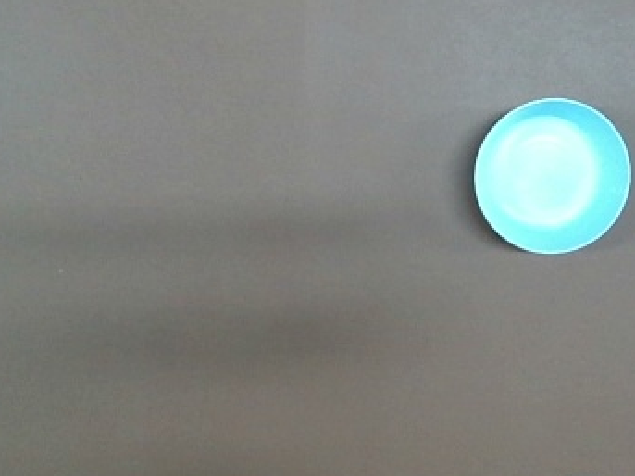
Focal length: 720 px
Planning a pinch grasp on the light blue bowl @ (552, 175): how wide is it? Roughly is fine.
5 inches
